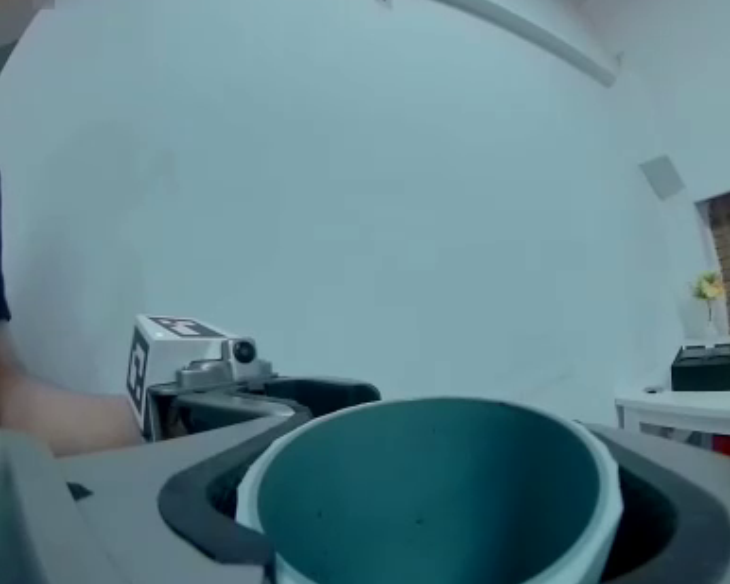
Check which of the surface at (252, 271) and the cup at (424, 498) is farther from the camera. surface at (252, 271)
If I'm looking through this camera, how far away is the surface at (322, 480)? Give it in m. 0.085
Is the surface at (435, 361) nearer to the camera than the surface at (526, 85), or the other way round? surface at (435, 361)
